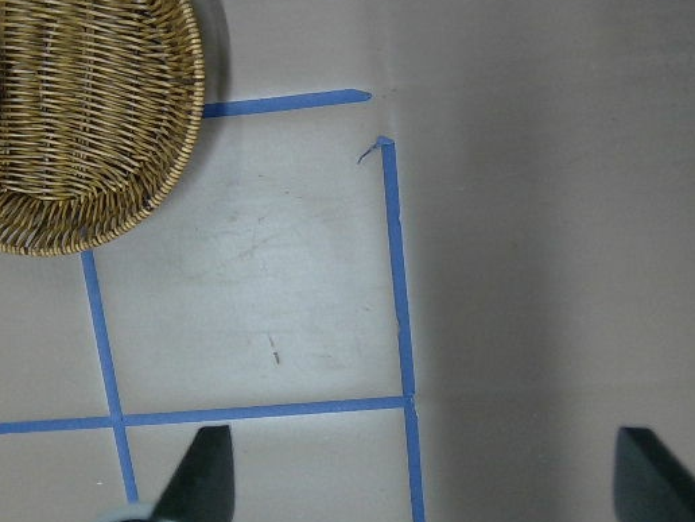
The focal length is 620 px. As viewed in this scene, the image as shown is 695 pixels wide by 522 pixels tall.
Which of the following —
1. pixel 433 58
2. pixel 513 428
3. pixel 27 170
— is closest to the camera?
pixel 433 58

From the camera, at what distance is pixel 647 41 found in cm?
41.6

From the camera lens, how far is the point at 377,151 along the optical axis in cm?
44.5

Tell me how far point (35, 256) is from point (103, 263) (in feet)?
0.17

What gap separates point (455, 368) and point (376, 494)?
0.12m

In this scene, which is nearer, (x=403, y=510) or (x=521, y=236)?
(x=521, y=236)

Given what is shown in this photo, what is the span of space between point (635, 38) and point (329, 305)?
0.29 metres

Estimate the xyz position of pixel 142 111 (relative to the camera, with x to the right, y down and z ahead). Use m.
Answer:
(-0.146, -0.106, 0.442)

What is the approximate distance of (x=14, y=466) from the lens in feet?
1.71

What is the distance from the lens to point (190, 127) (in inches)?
16.11

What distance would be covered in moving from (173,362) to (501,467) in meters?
0.27

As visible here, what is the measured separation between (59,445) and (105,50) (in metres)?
0.31

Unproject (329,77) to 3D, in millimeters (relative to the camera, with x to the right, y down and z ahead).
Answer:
(-13, -129, 435)

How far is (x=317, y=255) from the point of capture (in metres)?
0.47

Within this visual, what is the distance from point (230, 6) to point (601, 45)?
25.7cm

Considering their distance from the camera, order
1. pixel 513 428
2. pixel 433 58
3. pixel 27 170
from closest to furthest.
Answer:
pixel 433 58 < pixel 27 170 < pixel 513 428

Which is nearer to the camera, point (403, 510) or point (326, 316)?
point (326, 316)

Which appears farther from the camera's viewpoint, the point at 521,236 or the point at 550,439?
the point at 550,439

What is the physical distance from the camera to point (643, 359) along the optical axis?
468mm

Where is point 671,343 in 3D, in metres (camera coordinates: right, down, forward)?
(0.243, 0.062, 0.464)

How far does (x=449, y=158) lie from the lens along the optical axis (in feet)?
1.45

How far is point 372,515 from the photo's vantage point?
511 millimetres

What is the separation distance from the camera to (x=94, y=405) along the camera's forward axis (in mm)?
505
